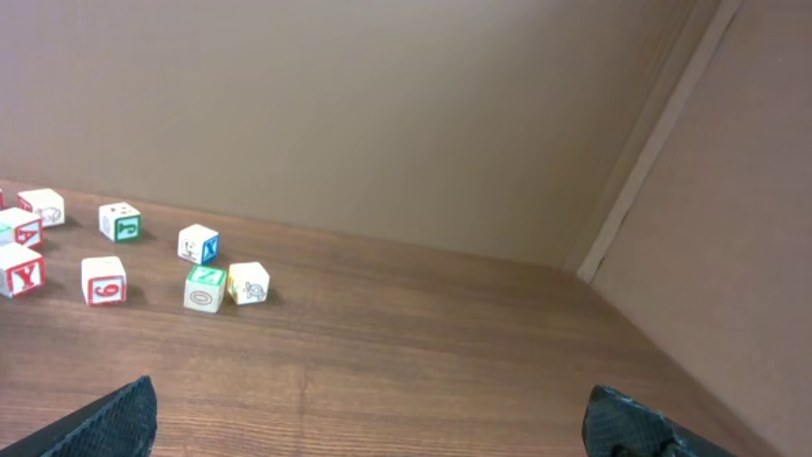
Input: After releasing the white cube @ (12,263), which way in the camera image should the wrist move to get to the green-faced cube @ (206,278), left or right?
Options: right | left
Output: right
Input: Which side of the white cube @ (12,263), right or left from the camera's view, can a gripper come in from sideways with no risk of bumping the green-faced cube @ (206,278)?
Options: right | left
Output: left
